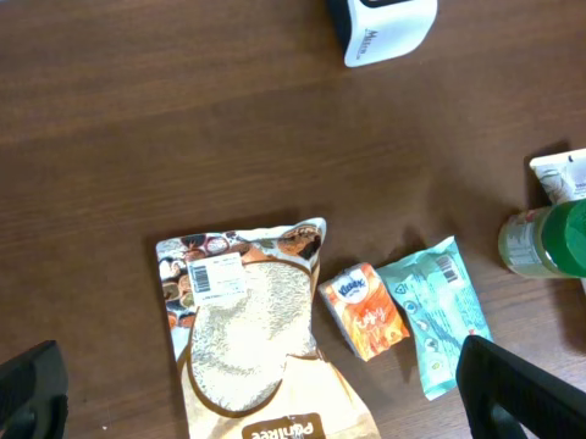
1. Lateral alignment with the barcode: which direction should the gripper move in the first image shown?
right
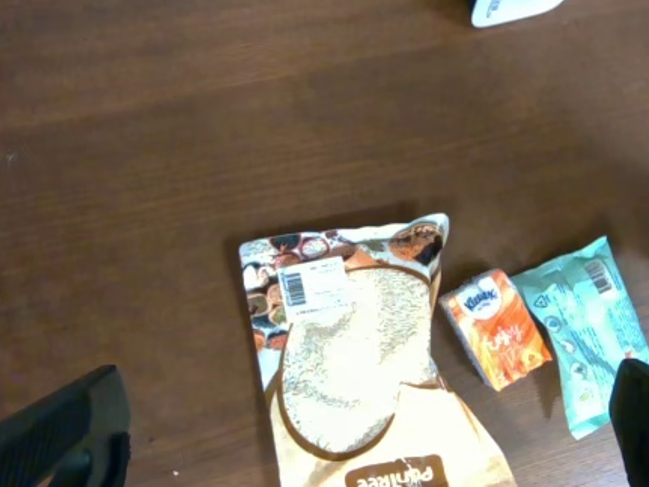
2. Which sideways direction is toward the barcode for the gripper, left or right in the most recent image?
right
